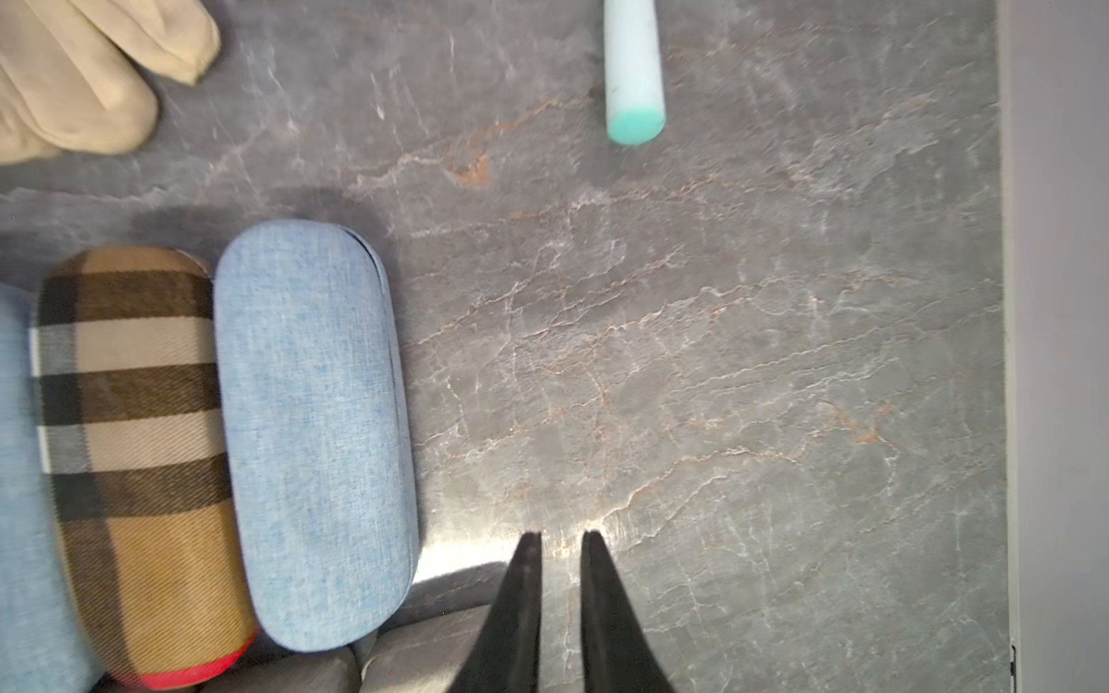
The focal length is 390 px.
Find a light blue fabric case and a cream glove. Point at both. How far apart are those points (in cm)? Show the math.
Light blue fabric case: at (306, 328), depth ≈ 15.0 cm
Cream glove: at (98, 123), depth ≈ 15.4 cm
Offset across the image ≈ 11.4 cm
Depth offset = 15.4 − 15.0 = 0.4 cm
Distance = √(offset across the image² + depth offset²) = √(11.4² + 0.4²) = 11.4 cm
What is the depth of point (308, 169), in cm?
17.8
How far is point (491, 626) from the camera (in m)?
0.066
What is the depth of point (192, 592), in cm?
14.1
